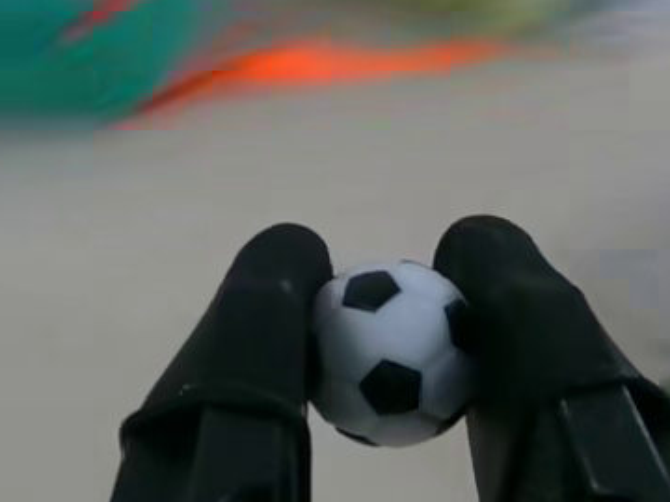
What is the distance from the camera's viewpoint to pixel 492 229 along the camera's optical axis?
0.088 metres

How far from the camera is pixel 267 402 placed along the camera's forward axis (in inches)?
2.43

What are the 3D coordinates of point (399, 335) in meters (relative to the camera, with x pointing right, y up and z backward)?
(0.007, -0.009, -0.076)

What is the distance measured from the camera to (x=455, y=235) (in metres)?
0.090

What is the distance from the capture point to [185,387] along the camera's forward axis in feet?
0.208

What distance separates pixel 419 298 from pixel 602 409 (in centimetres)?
2.3

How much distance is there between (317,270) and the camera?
0.085 meters

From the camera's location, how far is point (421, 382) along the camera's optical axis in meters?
0.076

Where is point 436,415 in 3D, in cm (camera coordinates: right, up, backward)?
(1.1, -1.7, -7.7)

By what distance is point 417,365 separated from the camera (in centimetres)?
7.6

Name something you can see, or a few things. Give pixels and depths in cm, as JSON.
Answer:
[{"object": "soccer ball", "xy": [388, 354], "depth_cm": 7.6}]

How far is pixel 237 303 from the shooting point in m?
0.074
